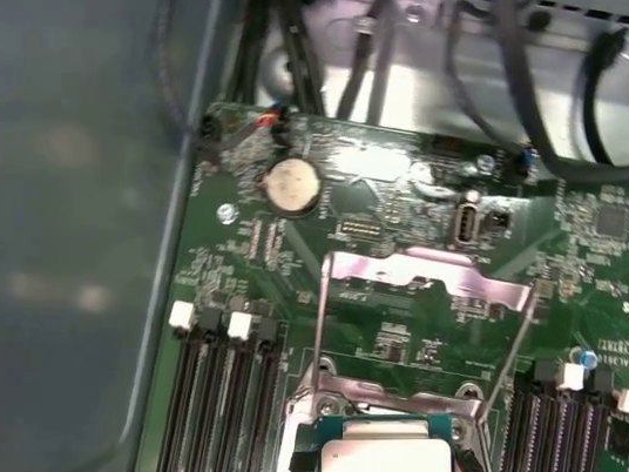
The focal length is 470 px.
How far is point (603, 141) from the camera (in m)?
0.194
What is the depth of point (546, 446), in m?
0.169
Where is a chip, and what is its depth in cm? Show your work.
Position in the image: (613, 217)
Edges: (596, 218), (626, 224)
Apparent span = sqrt((626 - 596)**2 + (224 - 218)**2) = 31 px
Real span ~ 1.2 cm
Depth = focal length * real span / apparent span = 470 * 1.2 / 31 = 18.2 cm
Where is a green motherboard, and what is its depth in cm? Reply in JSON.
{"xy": [594, 247], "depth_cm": 17.8}
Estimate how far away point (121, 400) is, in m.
0.160
